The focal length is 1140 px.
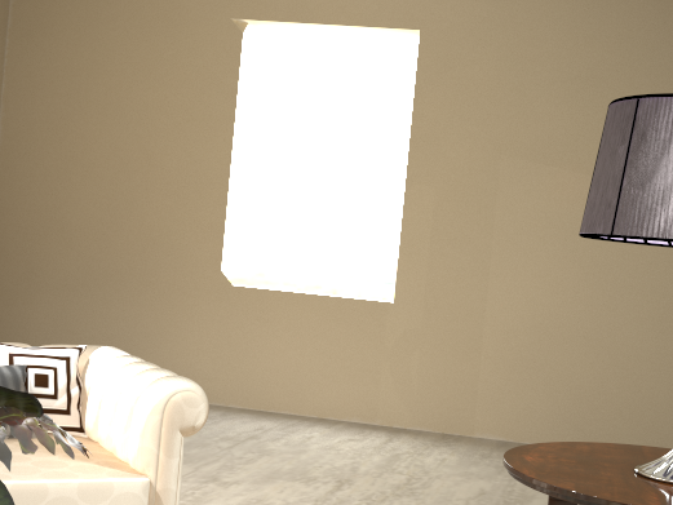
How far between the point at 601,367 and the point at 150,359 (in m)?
2.25

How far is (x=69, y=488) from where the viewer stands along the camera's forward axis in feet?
7.74

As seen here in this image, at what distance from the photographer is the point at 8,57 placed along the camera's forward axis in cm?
604

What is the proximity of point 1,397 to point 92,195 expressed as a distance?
172 inches

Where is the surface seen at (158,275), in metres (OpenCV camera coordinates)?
(-0.91, 0.12, 5.85)

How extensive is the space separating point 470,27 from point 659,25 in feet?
2.91

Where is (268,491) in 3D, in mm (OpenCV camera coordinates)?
(-235, 824, 3943)

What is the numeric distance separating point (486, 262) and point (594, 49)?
3.72 ft

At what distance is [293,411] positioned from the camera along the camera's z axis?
5695 millimetres

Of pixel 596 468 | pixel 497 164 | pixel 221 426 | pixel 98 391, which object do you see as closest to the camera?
pixel 596 468

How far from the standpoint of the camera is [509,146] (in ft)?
18.0

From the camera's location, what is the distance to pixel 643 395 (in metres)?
5.34

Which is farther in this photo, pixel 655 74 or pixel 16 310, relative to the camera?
pixel 16 310

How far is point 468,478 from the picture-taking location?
14.7 feet

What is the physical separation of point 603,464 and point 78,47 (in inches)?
176

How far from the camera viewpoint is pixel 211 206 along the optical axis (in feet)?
19.0

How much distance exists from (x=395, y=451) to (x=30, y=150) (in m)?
2.55

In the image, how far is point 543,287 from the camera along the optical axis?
17.9 ft

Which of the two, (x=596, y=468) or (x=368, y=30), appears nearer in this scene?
(x=596, y=468)

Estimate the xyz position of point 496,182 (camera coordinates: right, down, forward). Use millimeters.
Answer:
(772, -336, 5495)

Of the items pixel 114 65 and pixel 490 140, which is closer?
pixel 490 140

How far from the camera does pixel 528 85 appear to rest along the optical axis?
17.9 ft

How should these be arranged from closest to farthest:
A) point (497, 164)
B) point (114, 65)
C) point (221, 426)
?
point (221, 426) → point (497, 164) → point (114, 65)
